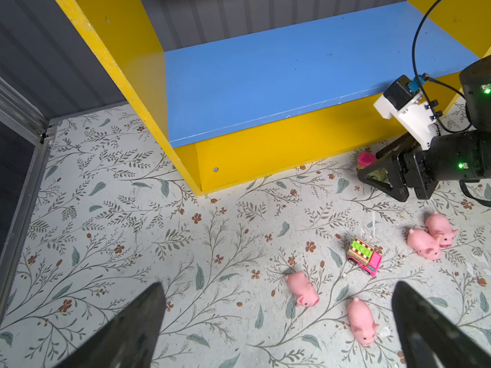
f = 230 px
> What tool-frame translation puts the tip on the pink pig at (364, 327) in cm?
11.0cm right, 21.0cm down and 10.7cm forward.
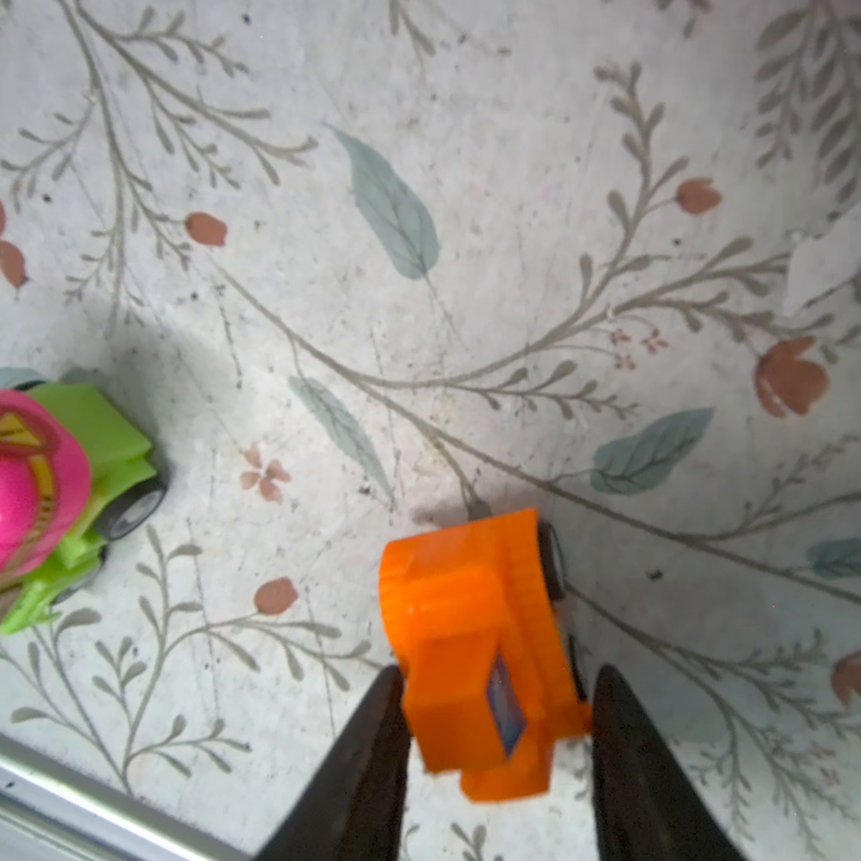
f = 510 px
> What tool-frame translation puts the tip on the orange vehicle at (473, 586) in cm?
0.3cm left, 2.9cm up and 0.4cm back.
